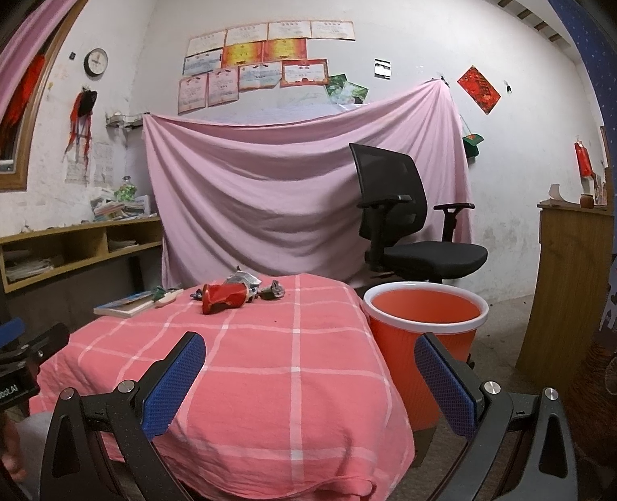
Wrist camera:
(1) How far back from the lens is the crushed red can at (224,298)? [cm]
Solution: Close to 38.6 cm.
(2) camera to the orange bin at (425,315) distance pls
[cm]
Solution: It's roughly 56.9 cm from the lens.
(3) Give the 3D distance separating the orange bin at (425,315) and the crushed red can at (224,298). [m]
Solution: Close to 0.482 m.
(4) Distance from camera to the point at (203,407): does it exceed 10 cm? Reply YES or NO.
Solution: YES
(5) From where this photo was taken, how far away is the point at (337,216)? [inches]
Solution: It's roughly 49.2 in from the lens.
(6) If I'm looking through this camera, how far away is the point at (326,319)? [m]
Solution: That's 0.370 m.
